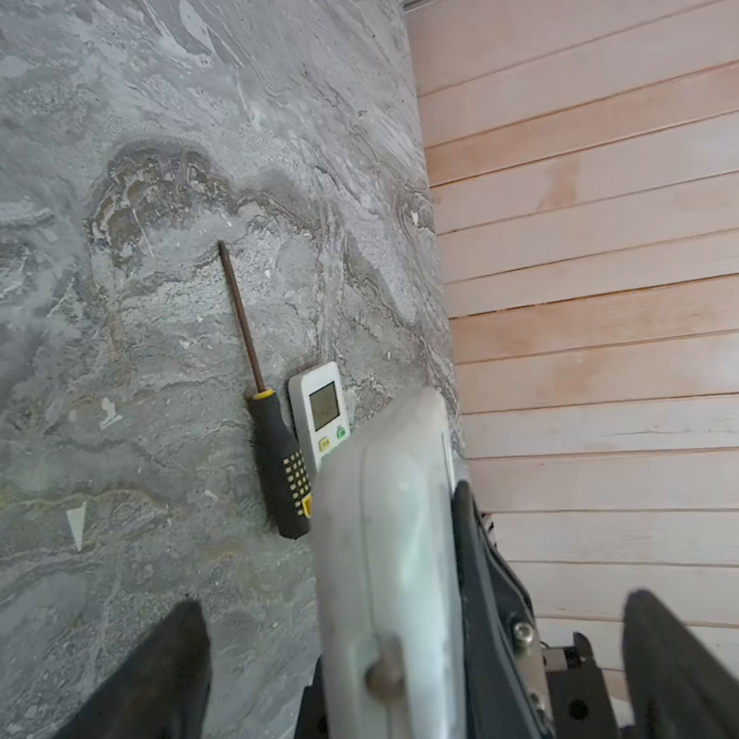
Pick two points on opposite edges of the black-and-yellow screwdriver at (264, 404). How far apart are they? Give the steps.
True span ≈ 19.1 cm
Edge pixels: (221, 241), (299, 536)
Span in pixels = √((299 - 221)² + (536 - 241)²) = 305 px
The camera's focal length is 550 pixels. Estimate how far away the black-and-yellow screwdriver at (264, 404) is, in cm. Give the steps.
Distance = focal length × true span / span in pixels = 550 × 19.1 / 305 = 34.4 cm
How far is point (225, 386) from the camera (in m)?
0.35
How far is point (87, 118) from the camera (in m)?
0.28
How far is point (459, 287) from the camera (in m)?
0.80
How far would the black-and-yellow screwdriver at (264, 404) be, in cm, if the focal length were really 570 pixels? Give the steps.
Distance = focal length × true span / span in pixels = 570 × 19.1 / 305 = 35.7 cm
